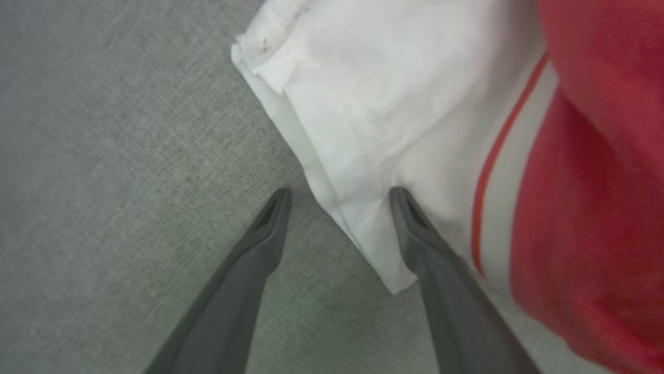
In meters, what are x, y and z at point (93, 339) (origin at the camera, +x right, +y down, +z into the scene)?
(-0.105, 0.071, 0.105)

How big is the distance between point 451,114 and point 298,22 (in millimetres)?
64

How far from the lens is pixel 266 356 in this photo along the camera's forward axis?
0.104 meters

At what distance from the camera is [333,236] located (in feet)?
0.323

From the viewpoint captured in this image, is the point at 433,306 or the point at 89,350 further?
the point at 89,350

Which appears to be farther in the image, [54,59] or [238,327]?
[54,59]

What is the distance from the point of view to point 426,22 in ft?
0.284

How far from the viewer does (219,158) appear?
0.316 ft

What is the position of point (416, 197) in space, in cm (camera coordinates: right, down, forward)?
(3.3, 0.7, 9.7)

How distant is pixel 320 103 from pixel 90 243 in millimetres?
111

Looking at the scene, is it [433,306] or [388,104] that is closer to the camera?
[433,306]

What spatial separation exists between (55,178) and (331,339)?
133mm

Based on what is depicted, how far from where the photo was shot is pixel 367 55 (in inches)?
3.47

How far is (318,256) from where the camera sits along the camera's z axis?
99mm

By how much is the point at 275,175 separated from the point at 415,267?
58 millimetres

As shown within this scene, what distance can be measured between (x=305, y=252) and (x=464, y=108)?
0.266 feet

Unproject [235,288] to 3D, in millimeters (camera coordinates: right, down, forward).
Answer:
(-25, 28, 65)

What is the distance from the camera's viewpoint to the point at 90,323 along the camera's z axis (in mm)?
104

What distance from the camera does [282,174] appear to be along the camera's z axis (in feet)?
0.316

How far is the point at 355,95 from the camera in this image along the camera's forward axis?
8.8cm
